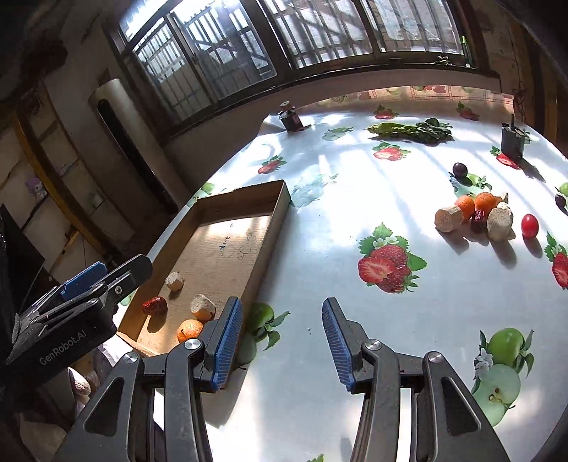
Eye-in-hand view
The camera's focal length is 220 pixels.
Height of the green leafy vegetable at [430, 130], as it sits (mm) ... 27
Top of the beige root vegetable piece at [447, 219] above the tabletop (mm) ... 28
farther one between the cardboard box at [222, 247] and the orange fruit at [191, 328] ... cardboard box
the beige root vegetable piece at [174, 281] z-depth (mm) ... 290
